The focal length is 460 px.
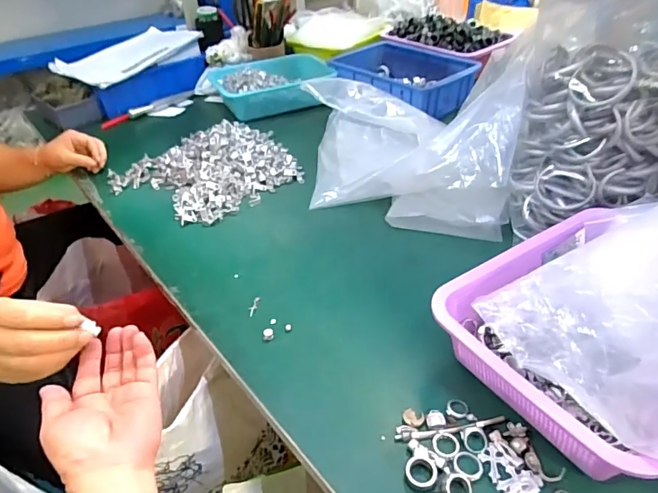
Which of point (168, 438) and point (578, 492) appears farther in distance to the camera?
point (168, 438)

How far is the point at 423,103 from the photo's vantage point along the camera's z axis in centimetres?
92.9

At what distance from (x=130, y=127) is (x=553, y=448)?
1008 millimetres

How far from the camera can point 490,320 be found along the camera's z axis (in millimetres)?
446

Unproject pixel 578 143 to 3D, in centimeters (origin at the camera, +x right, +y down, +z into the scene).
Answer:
(30.5, -12.6, 56.5)

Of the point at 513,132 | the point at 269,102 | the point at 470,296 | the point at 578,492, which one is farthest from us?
the point at 269,102

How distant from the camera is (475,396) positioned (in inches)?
17.53

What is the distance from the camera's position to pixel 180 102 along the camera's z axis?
1.112 meters

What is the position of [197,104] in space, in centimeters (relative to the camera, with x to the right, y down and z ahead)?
(-32.2, -34.6, 112.7)

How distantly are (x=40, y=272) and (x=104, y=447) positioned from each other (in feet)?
2.354

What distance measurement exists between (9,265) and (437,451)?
0.785 m

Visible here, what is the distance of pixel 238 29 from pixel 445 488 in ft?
3.548

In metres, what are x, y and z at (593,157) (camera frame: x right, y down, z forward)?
(0.320, -0.107, 0.559)

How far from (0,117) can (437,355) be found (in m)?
2.635

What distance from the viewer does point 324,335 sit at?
1.705ft

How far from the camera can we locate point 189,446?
1.786ft

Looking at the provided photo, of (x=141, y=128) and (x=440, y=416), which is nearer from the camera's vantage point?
(x=440, y=416)

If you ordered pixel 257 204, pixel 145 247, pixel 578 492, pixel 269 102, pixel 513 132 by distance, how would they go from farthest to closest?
pixel 269 102 > pixel 257 204 > pixel 145 247 > pixel 513 132 > pixel 578 492

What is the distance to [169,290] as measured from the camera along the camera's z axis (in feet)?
1.935

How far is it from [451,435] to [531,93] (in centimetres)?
45.5

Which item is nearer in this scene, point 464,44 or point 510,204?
point 510,204

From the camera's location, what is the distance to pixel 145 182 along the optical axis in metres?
0.807

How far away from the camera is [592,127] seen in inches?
21.70
